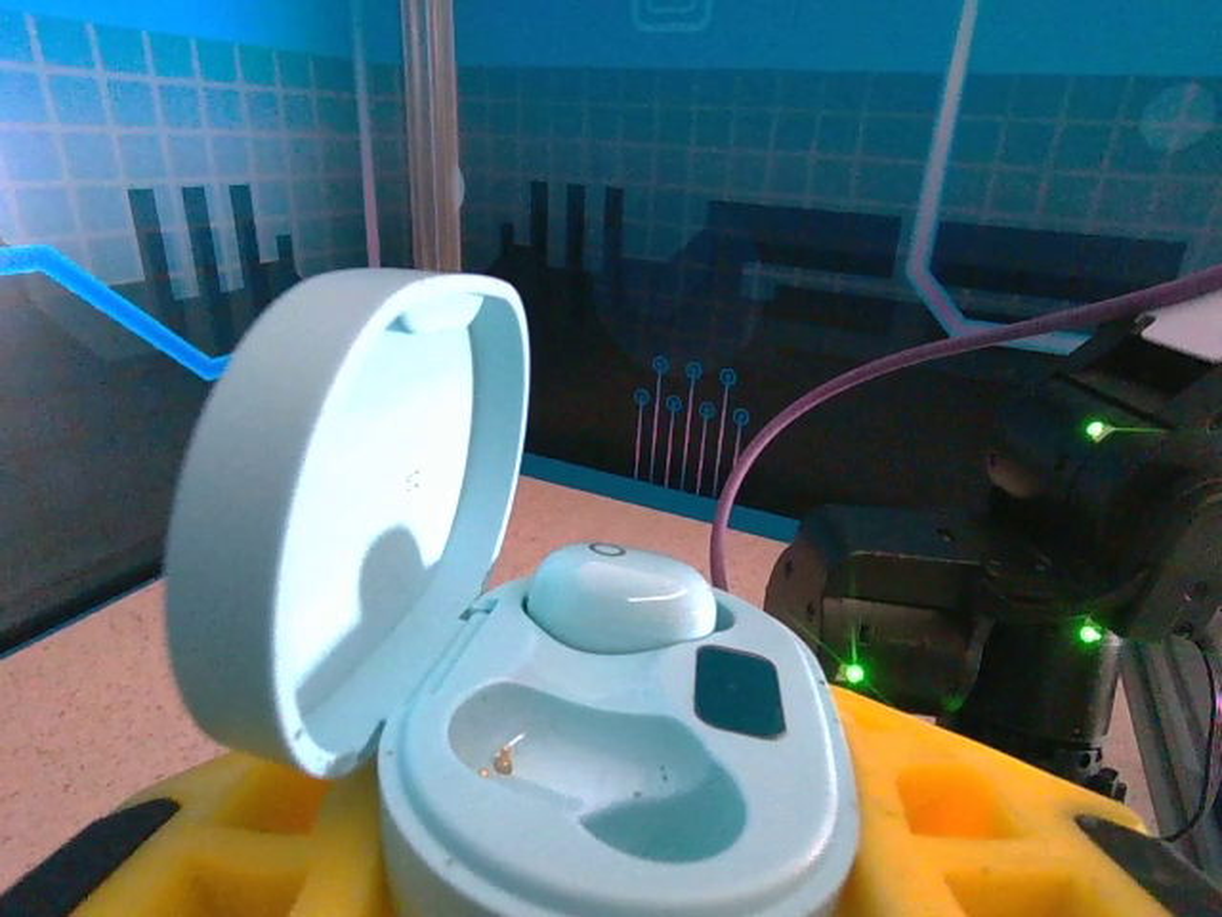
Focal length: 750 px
When the lid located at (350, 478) is dragged toward the photo's centre, which side of it leads, right or left?

Right

Suppose the frame were flipped horizontally; would the seated earbud located at (608, 600) then be leftward of the lid?

Yes

